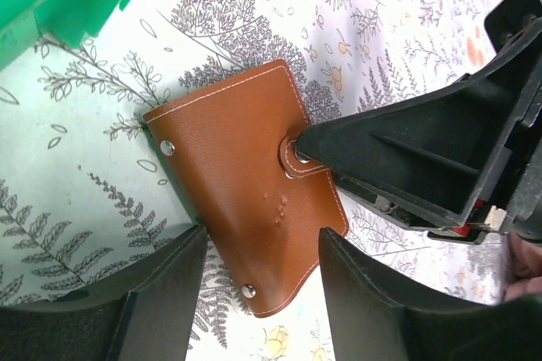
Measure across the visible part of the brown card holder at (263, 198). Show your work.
True size ≈ 10.2 cm
Edges: (213, 84), (301, 285)
Size in pixels = √((301 − 213)² + (285 − 84)²) = 219 px
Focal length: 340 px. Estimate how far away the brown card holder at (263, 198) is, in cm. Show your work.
Distance from the camera = focal length × true size ÷ size in pixels = 340 × 10.2 ÷ 219 = 15.8 cm
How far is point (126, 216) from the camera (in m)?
0.131
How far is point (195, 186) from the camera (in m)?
0.141
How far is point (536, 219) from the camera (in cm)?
16.2
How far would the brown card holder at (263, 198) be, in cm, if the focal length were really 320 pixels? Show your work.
Distance from the camera = focal length × true size ÷ size in pixels = 320 × 10.2 ÷ 219 = 14.9 cm
